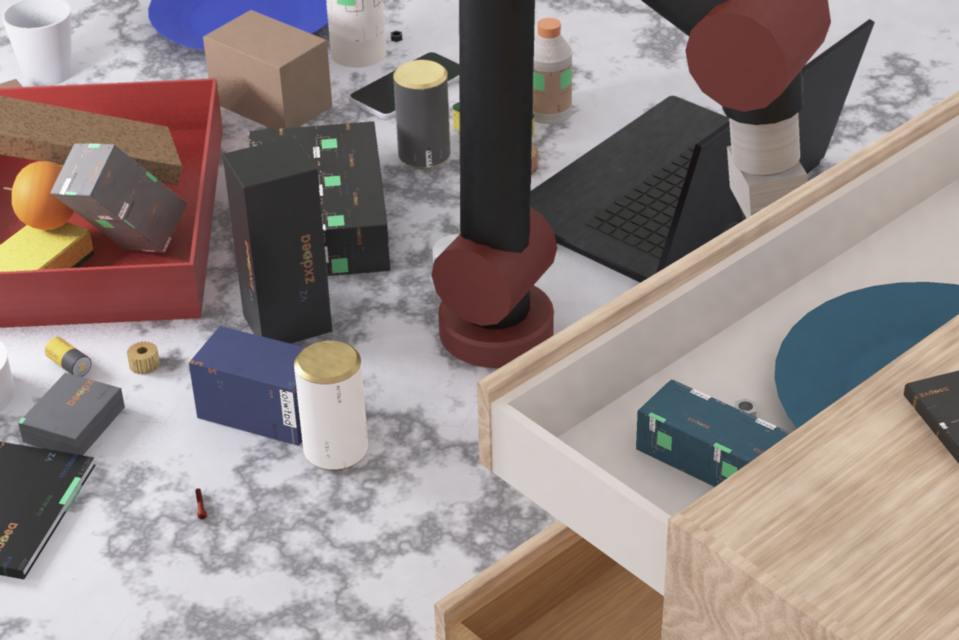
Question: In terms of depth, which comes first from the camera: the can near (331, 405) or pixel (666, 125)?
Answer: can near (331, 405)

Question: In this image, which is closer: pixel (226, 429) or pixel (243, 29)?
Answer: pixel (226, 429)

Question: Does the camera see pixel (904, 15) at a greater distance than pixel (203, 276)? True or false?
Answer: true

